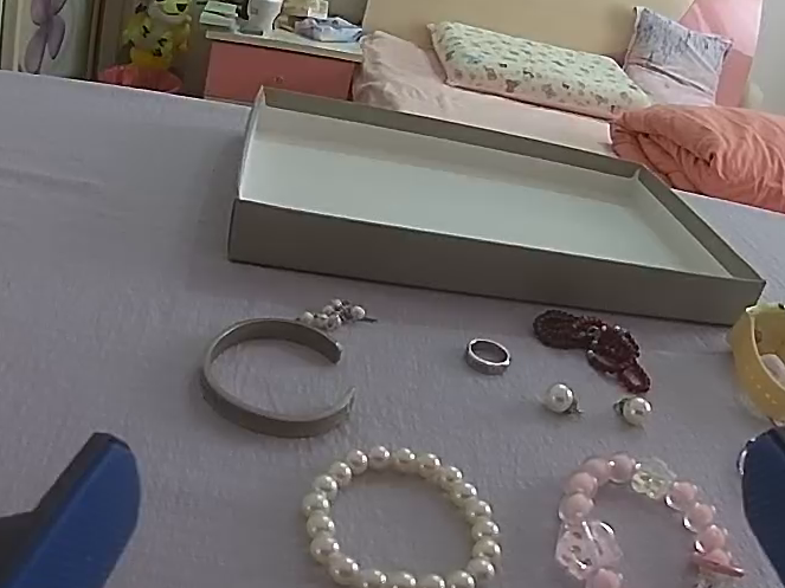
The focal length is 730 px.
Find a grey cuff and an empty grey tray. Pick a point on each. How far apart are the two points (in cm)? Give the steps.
Grey cuff: at (277, 375), depth ≈ 29.6 cm
Empty grey tray: at (449, 263), depth ≈ 38.6 cm
Difference in the image plane ≈ 8.5 cm
Depth difference = 38.6 - 29.6 = 9.0 cm
Distance = √(difference in the image plane² + depth difference²) = √(8.5² + 9.0²) = 12.4 cm
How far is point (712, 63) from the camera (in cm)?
251.2
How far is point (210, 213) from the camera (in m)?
0.41
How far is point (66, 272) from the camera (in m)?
0.32
